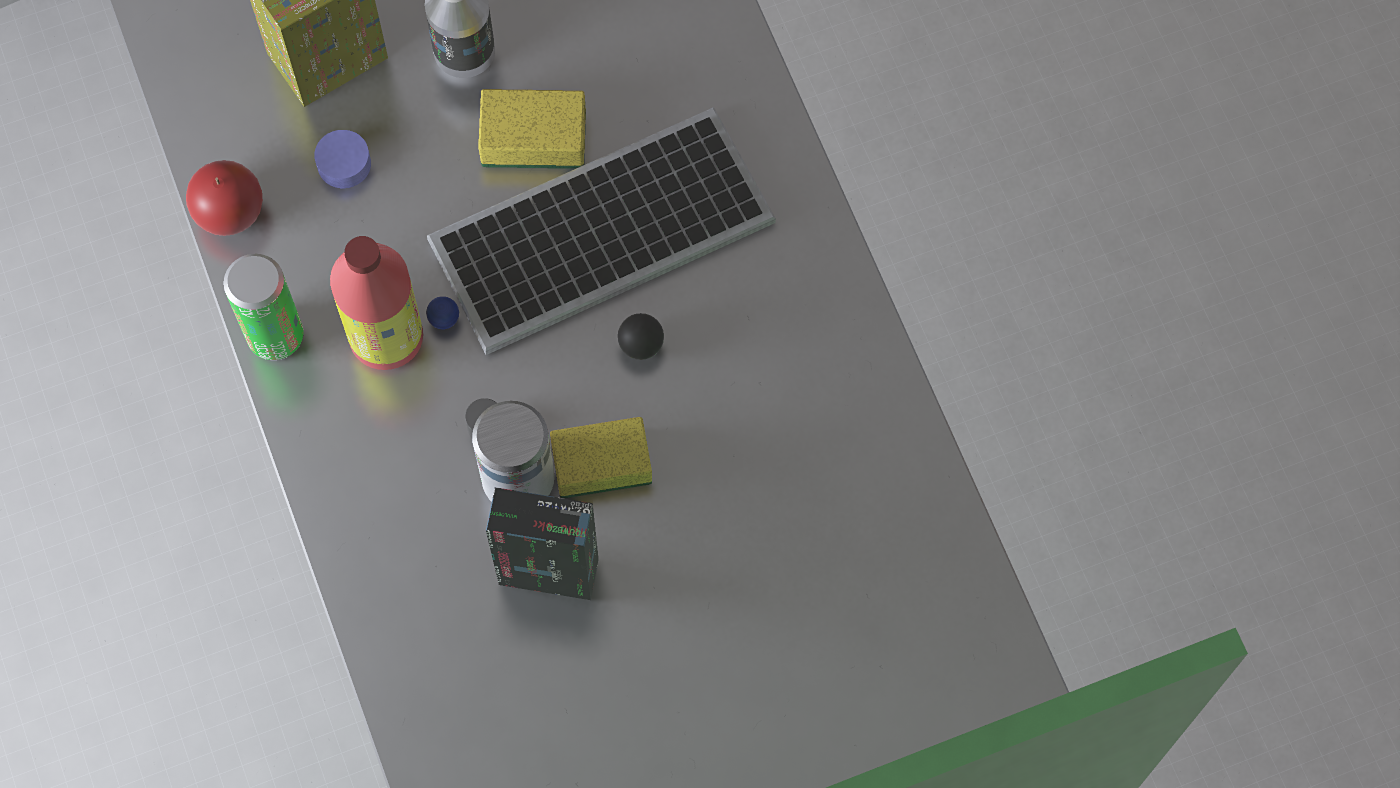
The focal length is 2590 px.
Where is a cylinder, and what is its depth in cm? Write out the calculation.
Position in the image: (342, 159)
Edges: (334, 131), (351, 186)
Size in pixels = sqrt((351 - 334)^2 + (186 - 131)^2) = 58 px
True size ≈ 5.7 cm
Depth = focal length * true size / size in pixels = 2590 * 5.7 / 58 = 254.5 cm
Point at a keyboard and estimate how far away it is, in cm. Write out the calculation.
Position in the image: (600, 230)
Edges: (456, 295), (744, 163)
Size in pixels = sqrt((744 - 456)^2 + (295 - 163)^2) = 317 px
True size ≈ 29.9 cm
Depth = focal length * true size / size in pixels = 2590 * 29.9 / 317 = 244.3 cm
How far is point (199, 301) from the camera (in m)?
3.298
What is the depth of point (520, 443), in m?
2.243
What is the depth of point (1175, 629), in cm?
315.7
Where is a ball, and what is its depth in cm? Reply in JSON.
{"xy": [442, 312], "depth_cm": 238.4}
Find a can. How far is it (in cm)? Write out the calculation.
Position in the image: (513, 449)
Edges: (505, 401), (518, 490)
Size in pixels = sqrt((518 - 505)^2 + (490 - 401)^2) = 90 px
True size ≈ 7.9 cm
Depth = focal length * true size / size in pixels = 2590 * 7.9 / 90 = 227.3 cm
